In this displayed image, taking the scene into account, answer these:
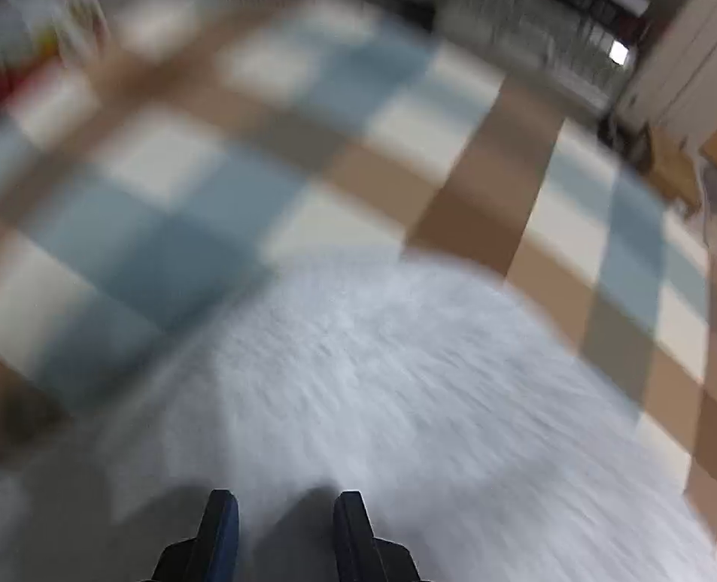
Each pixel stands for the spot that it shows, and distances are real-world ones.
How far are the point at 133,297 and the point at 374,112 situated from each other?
0.670ft

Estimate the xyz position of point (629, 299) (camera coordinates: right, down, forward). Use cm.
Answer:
(18.6, -0.3, 27.9)

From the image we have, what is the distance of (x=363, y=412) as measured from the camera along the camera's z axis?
154mm

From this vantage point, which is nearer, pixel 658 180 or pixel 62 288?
pixel 62 288

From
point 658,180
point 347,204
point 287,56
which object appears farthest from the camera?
point 658,180

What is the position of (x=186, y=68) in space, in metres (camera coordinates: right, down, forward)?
(-0.118, -0.172, 0.300)

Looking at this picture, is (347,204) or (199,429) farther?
(347,204)

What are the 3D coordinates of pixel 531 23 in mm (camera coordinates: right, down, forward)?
(414, -627, 883)

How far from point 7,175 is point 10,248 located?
0.191ft

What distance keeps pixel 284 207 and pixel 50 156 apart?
15.9 cm

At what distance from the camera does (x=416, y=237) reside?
26.0 centimetres

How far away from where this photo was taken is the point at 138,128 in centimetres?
26.4

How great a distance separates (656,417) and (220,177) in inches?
11.87

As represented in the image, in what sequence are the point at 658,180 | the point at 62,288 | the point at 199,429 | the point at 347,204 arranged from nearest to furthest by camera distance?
the point at 199,429 → the point at 62,288 → the point at 347,204 → the point at 658,180

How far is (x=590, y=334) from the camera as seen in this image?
0.256 meters

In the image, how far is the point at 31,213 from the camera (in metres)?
0.217

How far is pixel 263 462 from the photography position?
5.40 inches

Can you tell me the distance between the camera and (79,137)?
252 millimetres

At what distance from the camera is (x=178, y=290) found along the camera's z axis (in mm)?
215

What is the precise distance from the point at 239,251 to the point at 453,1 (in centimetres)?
107.6

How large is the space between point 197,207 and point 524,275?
0.190m

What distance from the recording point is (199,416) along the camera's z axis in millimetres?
142

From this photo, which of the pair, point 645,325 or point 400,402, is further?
point 645,325
